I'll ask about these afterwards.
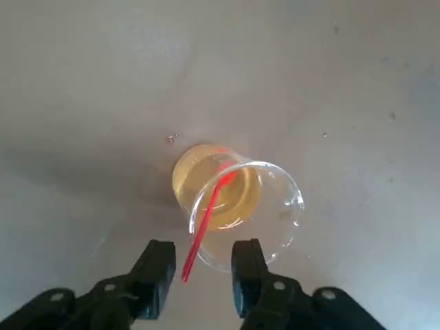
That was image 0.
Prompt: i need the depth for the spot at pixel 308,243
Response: Around 31.8 centimeters

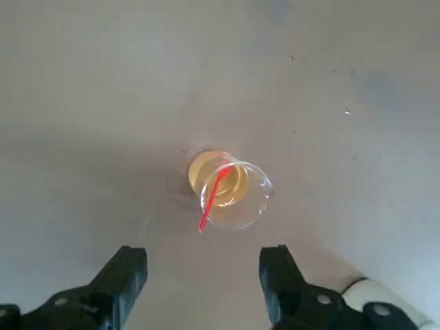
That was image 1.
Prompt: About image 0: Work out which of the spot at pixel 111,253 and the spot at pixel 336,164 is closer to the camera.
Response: The spot at pixel 111,253

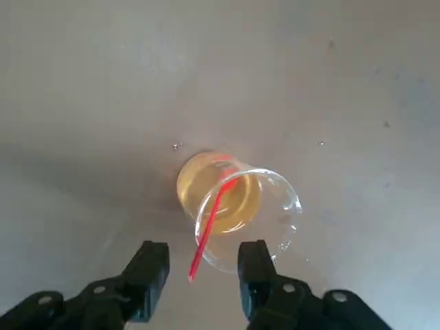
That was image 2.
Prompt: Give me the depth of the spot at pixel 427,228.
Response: Around 39.3 centimeters

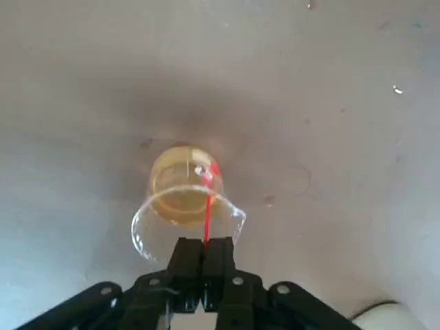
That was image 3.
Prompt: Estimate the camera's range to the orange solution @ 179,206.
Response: Around 26.4 centimeters

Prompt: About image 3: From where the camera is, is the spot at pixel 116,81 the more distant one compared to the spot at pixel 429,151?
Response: No

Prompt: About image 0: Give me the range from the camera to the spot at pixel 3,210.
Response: Around 21.1 centimeters

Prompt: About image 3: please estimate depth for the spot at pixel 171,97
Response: Around 24.5 centimeters

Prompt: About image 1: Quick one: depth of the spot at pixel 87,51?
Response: Around 29.7 centimeters

